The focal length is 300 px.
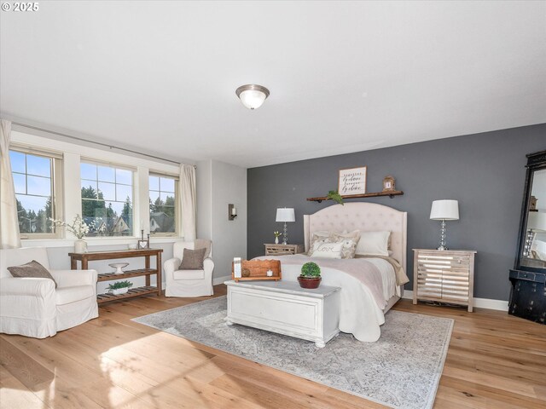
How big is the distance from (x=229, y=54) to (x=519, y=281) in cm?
438

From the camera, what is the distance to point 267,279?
3.48 metres

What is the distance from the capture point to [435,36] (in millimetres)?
2092

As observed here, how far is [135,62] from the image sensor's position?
8.02ft

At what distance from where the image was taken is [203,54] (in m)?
2.34

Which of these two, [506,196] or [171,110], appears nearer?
[171,110]

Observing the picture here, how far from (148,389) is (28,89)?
2.96 m

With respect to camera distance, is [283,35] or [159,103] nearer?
[283,35]

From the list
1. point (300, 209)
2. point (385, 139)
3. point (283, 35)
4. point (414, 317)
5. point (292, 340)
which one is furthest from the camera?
point (300, 209)

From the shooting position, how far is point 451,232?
4.52m

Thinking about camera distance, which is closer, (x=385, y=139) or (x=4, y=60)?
(x=4, y=60)

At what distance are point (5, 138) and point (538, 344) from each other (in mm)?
6141

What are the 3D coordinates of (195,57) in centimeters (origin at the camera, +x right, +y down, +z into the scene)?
(-60, -115, 237)

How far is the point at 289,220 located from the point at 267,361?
132 inches

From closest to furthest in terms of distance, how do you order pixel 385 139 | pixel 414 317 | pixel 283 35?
pixel 283 35, pixel 414 317, pixel 385 139

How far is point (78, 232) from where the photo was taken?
426cm

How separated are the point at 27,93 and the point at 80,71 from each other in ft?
3.09

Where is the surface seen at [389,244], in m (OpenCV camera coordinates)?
(1.85, 0.64, 4.82)

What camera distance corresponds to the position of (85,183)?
181 inches

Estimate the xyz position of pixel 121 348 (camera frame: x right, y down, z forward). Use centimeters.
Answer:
(-140, 134, 281)

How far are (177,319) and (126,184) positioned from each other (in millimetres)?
2637

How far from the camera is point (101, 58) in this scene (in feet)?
7.82

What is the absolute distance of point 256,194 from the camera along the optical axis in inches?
267
